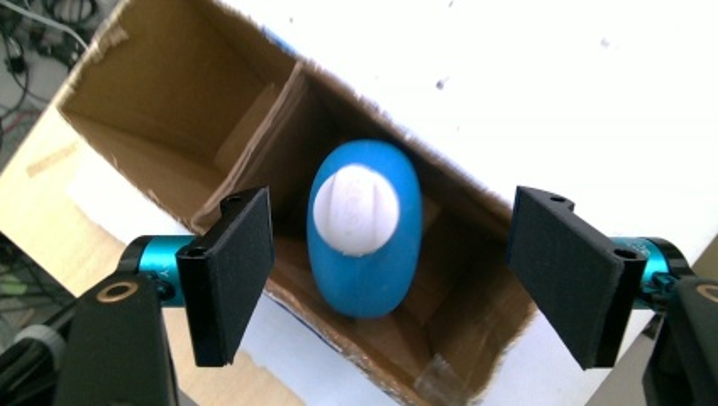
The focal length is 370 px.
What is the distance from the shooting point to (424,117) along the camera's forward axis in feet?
1.078

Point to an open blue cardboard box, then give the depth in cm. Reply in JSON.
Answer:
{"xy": [170, 93], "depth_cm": 25.0}

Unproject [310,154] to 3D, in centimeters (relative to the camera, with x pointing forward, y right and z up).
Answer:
(26.6, -3.4, 3.4)

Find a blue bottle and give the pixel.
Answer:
[364, 229]

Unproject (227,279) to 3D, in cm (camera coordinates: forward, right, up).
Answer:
(7.5, -2.7, -1.6)

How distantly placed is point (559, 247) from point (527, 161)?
0.848 ft

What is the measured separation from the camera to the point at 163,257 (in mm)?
78

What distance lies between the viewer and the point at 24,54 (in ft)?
3.772

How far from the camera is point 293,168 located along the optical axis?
25.3 cm

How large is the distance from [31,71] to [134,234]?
47.69 inches

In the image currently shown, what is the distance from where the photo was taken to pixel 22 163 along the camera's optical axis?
39.9 centimetres

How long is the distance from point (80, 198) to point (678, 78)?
1.844 ft

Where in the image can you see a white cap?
[356,208]

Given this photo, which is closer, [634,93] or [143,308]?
[143,308]

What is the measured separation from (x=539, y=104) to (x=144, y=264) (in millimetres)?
330

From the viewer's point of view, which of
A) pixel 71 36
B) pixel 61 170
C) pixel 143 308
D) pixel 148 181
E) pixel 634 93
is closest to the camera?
pixel 143 308

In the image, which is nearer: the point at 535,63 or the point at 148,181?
the point at 148,181

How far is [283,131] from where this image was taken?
0.198 meters

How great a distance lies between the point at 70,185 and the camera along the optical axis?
0.370 metres

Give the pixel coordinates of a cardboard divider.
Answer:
(254, 127)

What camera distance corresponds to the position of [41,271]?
3.542 feet
